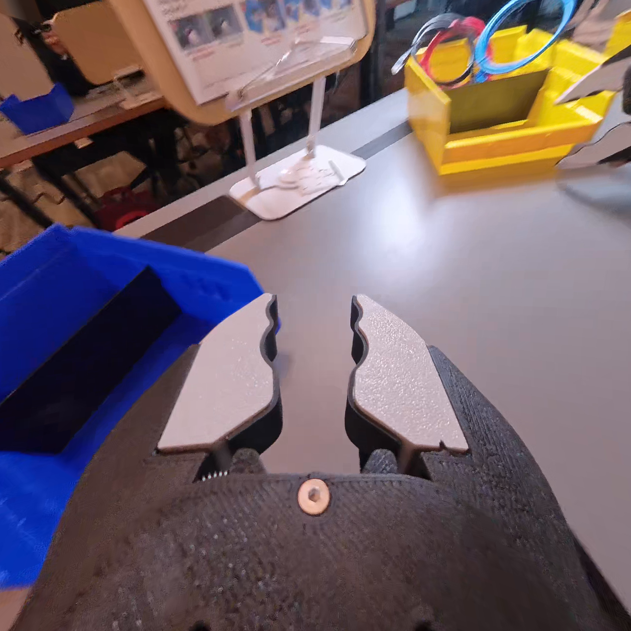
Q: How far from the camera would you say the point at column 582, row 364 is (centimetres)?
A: about 23.0 centimetres
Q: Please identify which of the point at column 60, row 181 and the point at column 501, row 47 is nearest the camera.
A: the point at column 501, row 47
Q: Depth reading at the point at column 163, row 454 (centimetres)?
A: about 6.1 centimetres
